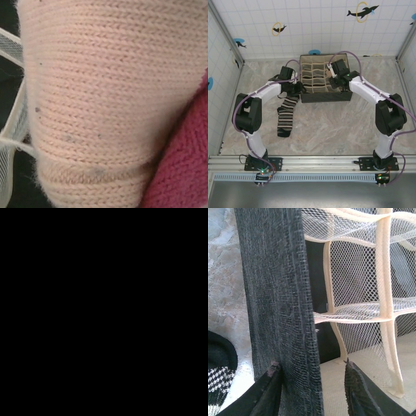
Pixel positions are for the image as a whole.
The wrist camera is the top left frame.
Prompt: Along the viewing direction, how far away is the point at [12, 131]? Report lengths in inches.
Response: 6.1 inches.

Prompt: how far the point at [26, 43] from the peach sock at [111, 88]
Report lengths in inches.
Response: 1.0 inches.

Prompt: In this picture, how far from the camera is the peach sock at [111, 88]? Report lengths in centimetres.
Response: 5.2 centimetres.

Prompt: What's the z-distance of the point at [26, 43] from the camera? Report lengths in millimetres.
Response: 64 millimetres.

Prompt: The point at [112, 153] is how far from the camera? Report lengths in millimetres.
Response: 56 millimetres.

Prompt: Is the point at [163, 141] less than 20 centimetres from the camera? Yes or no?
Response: Yes.

